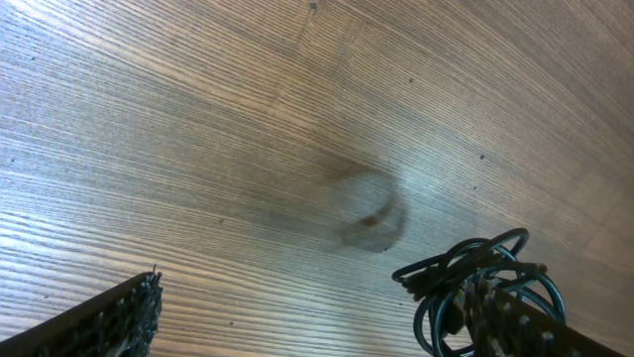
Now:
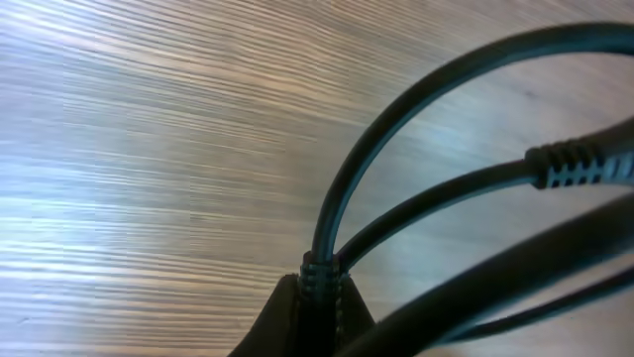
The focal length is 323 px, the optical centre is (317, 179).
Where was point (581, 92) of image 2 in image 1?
[516, 159]
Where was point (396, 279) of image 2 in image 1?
[369, 295]
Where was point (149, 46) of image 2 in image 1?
[218, 82]
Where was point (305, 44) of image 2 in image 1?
[330, 97]
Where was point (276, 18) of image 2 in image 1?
[313, 76]
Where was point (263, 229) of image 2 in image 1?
[271, 237]
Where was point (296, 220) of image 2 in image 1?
[299, 233]
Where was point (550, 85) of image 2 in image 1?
[496, 151]
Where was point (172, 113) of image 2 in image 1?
[222, 134]
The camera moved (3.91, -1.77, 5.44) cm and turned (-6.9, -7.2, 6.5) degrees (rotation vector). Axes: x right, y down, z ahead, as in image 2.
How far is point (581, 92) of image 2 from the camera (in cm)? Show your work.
In image 1: (516, 159)
Lens distortion: small
With the camera's turn undone = (516, 159) rotated by (6.9, 7.2, -6.5) degrees = (576, 88)
Parallax in x = 576 − 581 = -5 px, too small to triangulate
Depth ≈ 25.4 cm
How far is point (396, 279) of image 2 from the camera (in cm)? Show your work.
In image 1: (369, 295)
Lens distortion: small
With the camera's turn undone = (369, 295) rotated by (6.9, 7.2, -6.5) degrees = (420, 247)
Parallax in y = 247 − 279 = -32 px
Pixels from centre = 247 − 179 = 68 px
Depth = (focal length × move down − pixels from centre × move ahead) / parallax = (323 × (-1.77) − 68 × 5.44) / (-32) = (-571.71 − 369.92) / (-32) = -941.63 / (-32) = 29.4 cm
